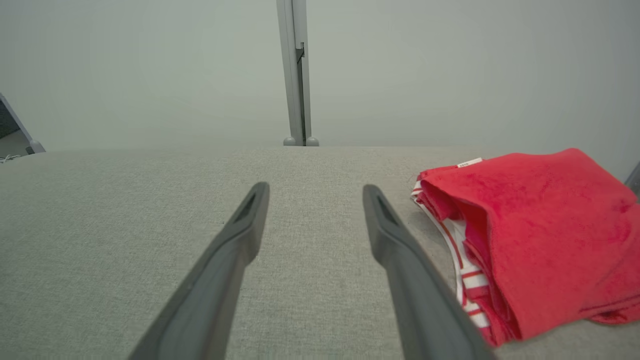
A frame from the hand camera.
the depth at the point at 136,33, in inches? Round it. Approximately 25 inches.
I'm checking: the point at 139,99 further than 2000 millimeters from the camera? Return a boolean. false
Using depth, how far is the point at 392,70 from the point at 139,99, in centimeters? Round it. ~75 centimeters
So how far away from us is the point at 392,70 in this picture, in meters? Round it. The point at 392,70 sits about 0.63 meters away.
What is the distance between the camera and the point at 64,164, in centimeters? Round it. Looks like 44 centimeters.
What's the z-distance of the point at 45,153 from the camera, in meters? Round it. The depth is 0.50 meters.
